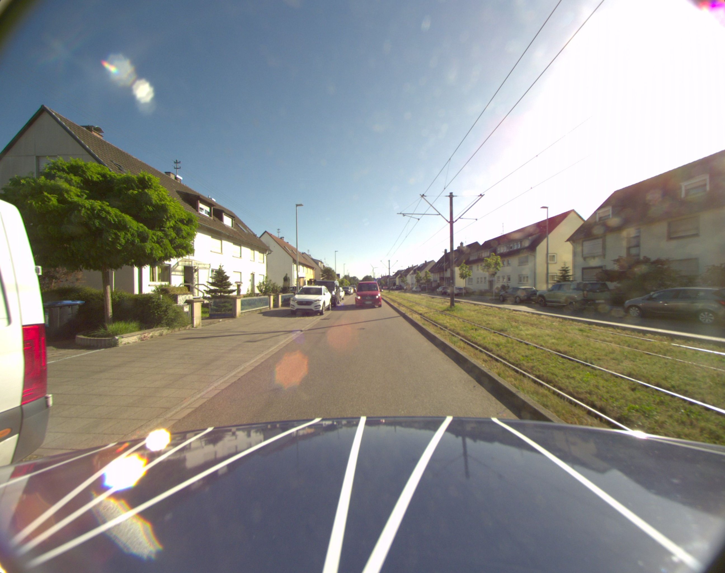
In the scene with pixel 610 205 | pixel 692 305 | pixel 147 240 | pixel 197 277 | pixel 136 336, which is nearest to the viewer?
pixel 147 240

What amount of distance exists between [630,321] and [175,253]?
18.4 meters

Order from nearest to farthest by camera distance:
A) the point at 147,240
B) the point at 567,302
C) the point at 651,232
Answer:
the point at 147,240
the point at 567,302
the point at 651,232

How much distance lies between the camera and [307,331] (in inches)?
403

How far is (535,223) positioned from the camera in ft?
135

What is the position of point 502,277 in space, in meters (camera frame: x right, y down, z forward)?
(23.27, -2.04, 42.85)

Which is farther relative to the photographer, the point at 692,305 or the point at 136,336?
the point at 692,305

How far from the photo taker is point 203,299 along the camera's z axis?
16530 millimetres

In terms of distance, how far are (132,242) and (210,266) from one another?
13.1 meters

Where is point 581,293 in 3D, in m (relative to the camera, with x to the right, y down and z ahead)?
(13.14, 0.24, 15.39)

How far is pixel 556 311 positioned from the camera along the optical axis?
15.5m

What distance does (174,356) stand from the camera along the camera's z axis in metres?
6.07

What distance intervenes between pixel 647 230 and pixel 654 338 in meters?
20.9

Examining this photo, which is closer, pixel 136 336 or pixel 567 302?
pixel 136 336

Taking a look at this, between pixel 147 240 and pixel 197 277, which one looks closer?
pixel 147 240

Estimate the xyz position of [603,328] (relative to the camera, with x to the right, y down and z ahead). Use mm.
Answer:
(8448, 1376, 8969)

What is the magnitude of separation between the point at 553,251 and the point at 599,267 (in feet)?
33.1

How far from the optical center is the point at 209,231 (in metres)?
19.7

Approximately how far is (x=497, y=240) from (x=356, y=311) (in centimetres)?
4496

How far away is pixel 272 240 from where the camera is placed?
42.6m

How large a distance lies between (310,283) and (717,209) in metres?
49.5

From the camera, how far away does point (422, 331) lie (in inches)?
328

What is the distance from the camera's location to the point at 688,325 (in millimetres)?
10153
